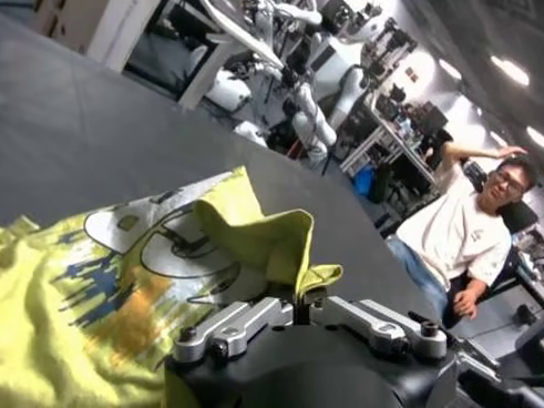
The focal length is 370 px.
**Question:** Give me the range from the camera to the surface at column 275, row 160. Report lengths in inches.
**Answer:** 28.6 inches.

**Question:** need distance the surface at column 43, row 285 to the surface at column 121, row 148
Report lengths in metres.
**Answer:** 0.212 metres.

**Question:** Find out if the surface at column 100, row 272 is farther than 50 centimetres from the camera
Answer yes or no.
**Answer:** No.

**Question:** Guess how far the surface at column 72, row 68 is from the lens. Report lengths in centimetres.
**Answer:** 46.3 centimetres.

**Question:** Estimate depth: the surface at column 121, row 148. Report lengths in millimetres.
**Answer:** 426 millimetres.

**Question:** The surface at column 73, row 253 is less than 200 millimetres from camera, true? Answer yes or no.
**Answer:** No.

